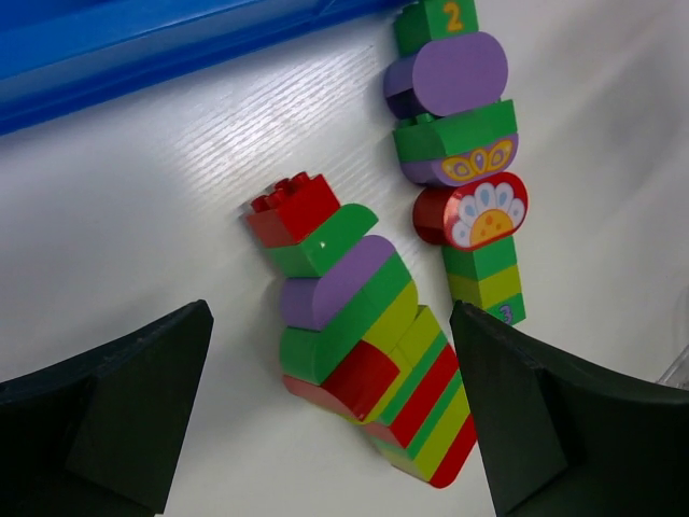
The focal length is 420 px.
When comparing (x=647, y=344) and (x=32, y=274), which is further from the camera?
(x=647, y=344)

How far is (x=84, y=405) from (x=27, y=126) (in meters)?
0.151

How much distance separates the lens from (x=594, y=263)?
33.2 centimetres

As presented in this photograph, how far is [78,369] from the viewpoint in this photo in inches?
3.39

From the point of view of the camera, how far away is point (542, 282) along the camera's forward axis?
31.1 cm

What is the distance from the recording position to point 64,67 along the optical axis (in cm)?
12.2

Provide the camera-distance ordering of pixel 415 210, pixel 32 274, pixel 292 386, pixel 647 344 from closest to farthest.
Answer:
pixel 32 274
pixel 292 386
pixel 415 210
pixel 647 344

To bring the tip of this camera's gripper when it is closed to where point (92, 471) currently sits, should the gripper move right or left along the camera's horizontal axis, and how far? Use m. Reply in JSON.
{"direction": "left", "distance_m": 0.043}

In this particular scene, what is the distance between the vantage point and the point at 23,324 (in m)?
0.186

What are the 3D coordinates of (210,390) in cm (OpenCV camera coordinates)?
(-7.4, 7.0, 22.4)

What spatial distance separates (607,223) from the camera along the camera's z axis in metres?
0.331

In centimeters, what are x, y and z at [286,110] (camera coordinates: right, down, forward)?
(-3.2, -7.7, 21.8)

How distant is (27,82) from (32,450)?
11.1 centimetres

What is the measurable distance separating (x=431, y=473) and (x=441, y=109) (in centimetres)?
20.1

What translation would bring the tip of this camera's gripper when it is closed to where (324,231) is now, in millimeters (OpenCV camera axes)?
(-5, -31, 49)

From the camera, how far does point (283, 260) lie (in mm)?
211

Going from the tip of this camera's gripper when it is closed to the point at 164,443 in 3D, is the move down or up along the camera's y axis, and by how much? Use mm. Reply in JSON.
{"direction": "down", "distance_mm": 31}

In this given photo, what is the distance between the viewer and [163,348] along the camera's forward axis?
0.112 meters

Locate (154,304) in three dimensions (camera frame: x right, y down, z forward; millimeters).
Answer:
(-96, 22, 207)

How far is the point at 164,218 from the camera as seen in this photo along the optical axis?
203 mm

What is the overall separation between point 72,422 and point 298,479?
208mm

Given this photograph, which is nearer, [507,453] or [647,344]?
[507,453]

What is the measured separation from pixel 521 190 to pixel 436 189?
0.051 metres

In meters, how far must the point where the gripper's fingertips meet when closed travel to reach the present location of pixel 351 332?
0.060

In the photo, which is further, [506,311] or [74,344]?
[506,311]

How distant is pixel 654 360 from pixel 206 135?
0.422 metres

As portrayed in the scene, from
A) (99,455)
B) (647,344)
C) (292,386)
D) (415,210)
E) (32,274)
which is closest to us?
(99,455)
